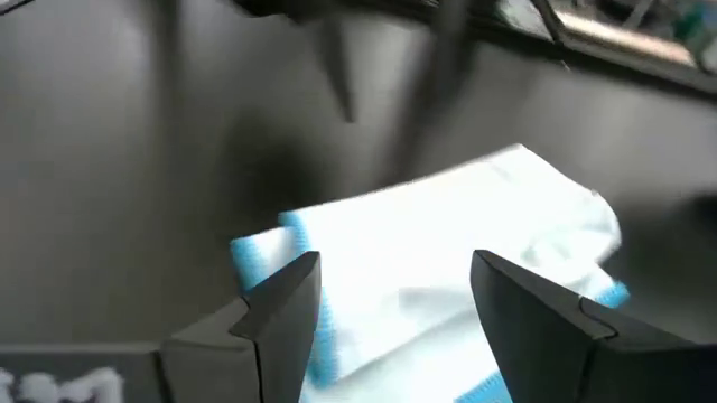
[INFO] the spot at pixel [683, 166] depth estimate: 32.0 centimeters.
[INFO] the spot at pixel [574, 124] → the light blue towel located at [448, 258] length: 23.5 centimeters.
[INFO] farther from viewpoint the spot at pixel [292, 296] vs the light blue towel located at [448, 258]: The light blue towel located at [448, 258].
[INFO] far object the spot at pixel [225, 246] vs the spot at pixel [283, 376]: The spot at pixel [225, 246].
